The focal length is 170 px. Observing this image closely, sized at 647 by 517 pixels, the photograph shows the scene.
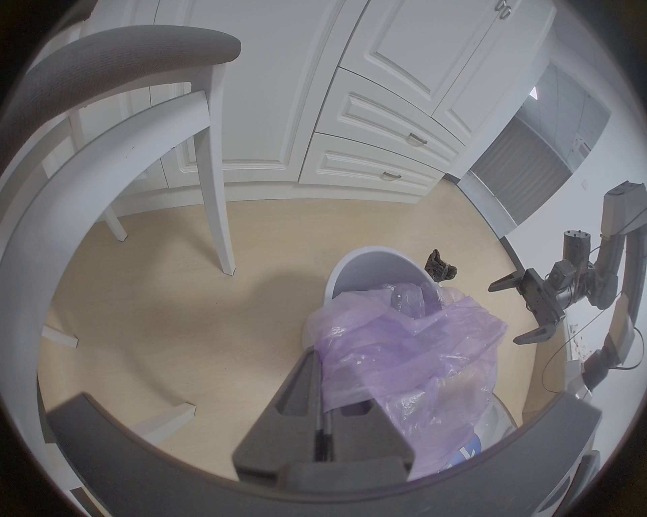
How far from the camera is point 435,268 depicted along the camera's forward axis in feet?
1.668

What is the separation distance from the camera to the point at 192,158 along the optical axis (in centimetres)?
34.3

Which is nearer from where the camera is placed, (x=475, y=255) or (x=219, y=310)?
(x=219, y=310)

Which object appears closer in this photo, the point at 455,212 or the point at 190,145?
the point at 190,145

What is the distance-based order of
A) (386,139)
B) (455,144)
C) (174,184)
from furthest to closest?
(455,144)
(386,139)
(174,184)

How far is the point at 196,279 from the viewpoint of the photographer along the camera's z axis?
373 mm

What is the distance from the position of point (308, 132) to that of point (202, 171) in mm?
350

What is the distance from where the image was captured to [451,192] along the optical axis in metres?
1.593

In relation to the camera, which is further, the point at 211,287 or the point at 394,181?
the point at 394,181

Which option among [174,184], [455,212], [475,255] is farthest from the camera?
[455,212]

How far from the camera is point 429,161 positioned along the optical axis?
0.658m

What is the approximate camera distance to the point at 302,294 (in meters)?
0.451

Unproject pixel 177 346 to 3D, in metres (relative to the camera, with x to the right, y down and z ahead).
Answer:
(-0.312, 0.187, 0.281)

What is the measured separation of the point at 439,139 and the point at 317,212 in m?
0.602

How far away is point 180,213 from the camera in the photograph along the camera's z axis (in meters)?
0.442

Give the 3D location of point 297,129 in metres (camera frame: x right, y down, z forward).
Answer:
(-0.068, -0.345, 0.394)

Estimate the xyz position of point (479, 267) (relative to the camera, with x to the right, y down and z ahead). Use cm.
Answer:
(103.5, 5.2, 92.2)

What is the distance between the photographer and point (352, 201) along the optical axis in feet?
2.471

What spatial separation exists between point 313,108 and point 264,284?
1.539 ft

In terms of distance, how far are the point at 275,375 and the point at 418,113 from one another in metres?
0.855

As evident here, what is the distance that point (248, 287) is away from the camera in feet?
1.346

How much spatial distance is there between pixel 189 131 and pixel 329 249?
1.571 ft

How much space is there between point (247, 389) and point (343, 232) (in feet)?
1.793
